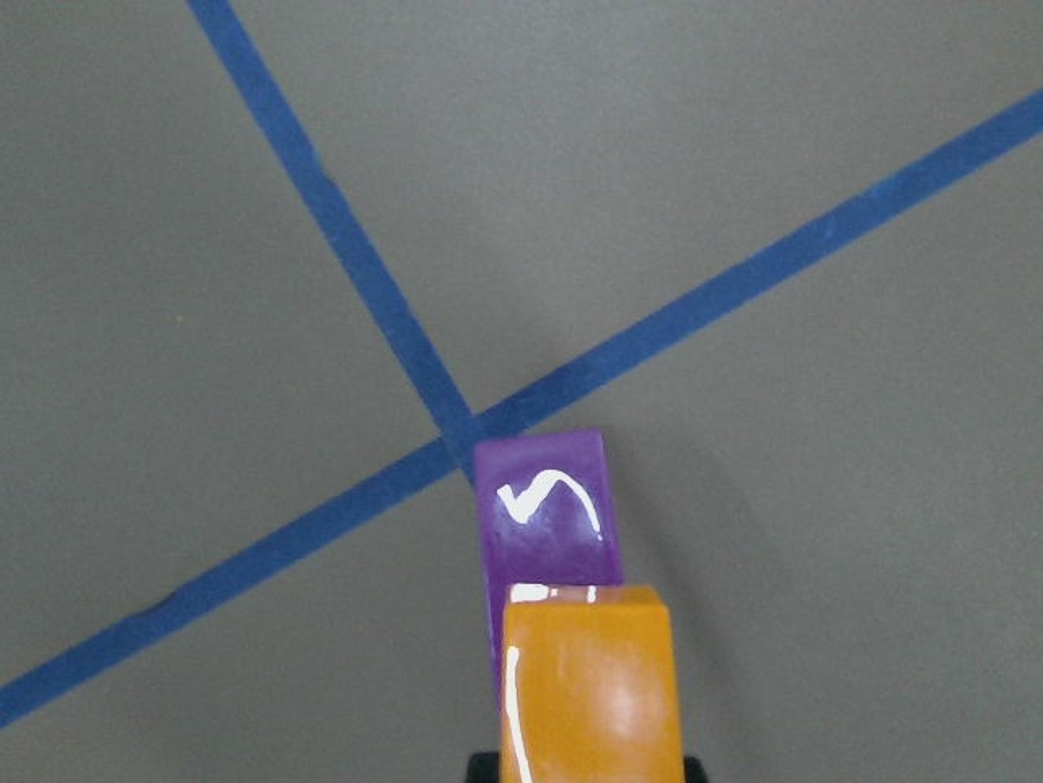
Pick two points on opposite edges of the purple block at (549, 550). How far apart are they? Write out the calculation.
Real span ~ 3.1 cm
Endpoints: (483, 557), (618, 544)
Span in pixels = sqrt((618 - 483)**2 + (557 - 544)**2) = 136 px
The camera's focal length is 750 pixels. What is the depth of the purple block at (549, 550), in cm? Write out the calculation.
Depth = focal length * real span / span in pixels = 750 * 3.1 / 136 = 17.1 cm
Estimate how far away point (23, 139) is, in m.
0.210
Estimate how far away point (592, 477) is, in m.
0.175
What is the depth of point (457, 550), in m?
0.199
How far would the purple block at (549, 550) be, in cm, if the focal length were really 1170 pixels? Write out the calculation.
Depth = focal length * real span / span in pixels = 1170 * 3.1 / 136 = 26.7 cm
